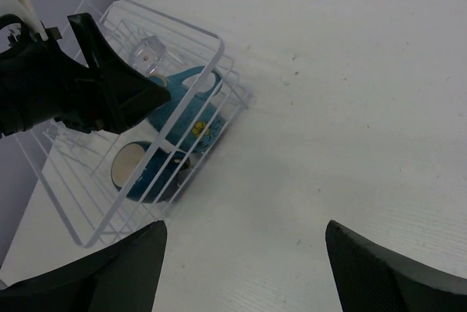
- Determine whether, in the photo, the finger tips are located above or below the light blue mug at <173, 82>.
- In the photo, the finger tips are below the light blue mug at <173, 82>.
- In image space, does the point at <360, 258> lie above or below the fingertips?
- In the picture, the point at <360, 258> is below the fingertips.
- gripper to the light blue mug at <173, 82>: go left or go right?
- Hmm, left.
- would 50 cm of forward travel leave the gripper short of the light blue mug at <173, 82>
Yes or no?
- no
